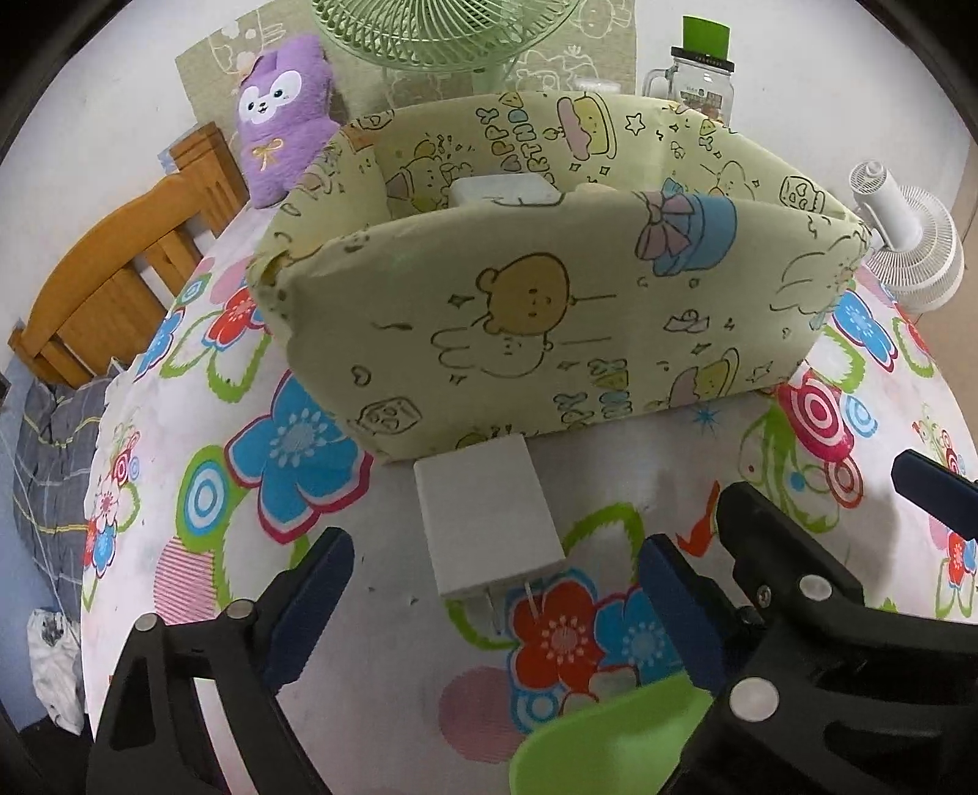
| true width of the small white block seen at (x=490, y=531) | 4 centimeters |
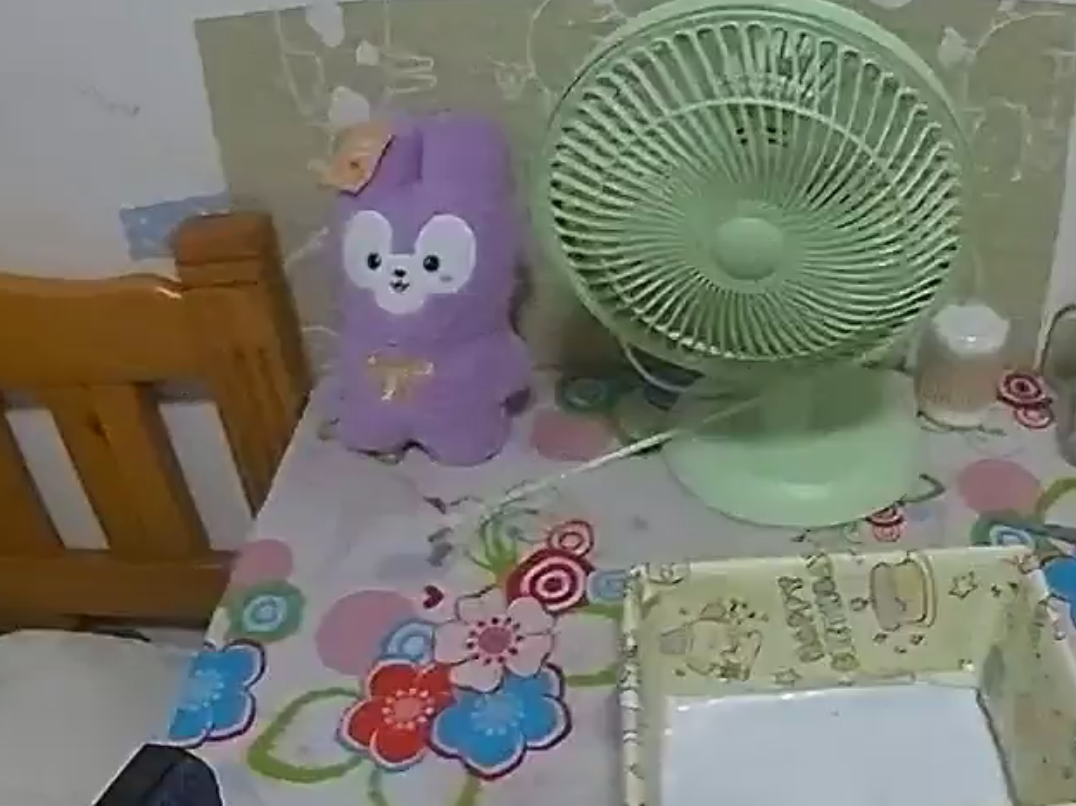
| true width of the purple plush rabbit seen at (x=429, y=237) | 11 centimeters |
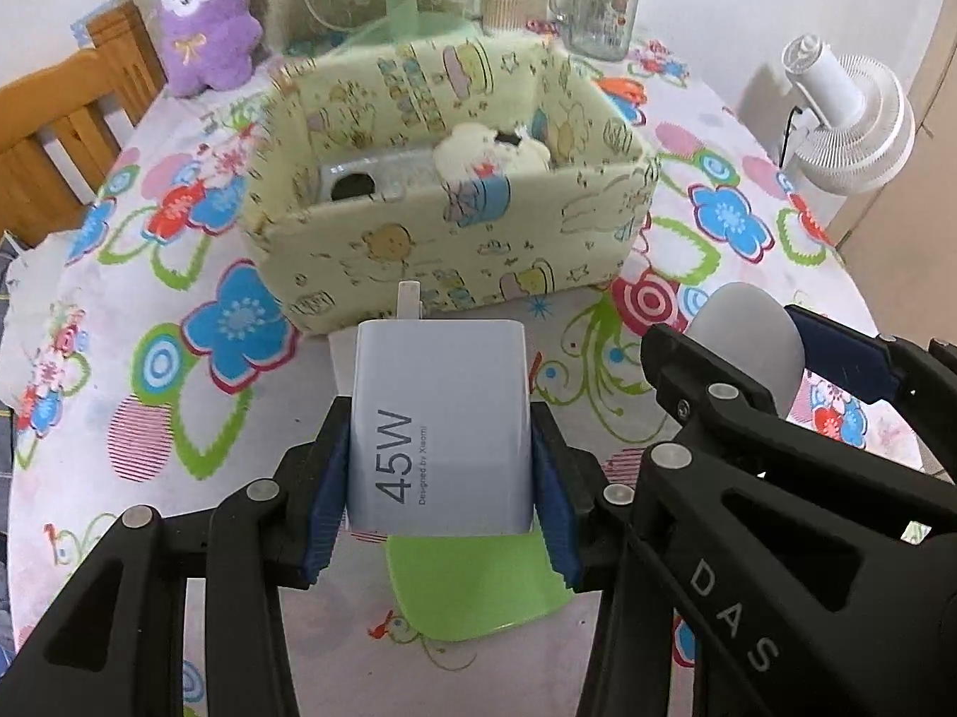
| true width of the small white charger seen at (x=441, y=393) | 4 centimeters |
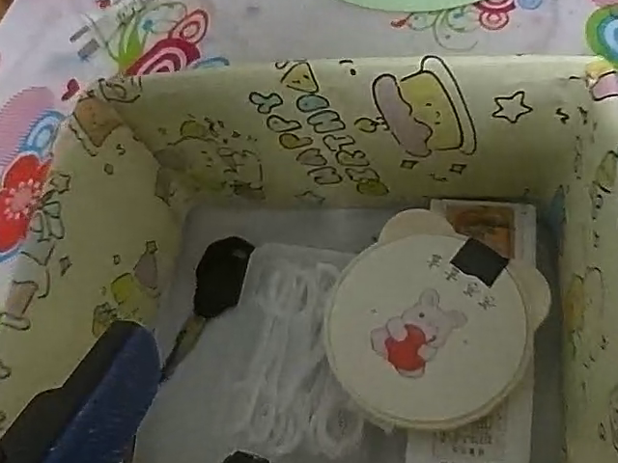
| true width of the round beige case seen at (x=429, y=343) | 7 centimeters |
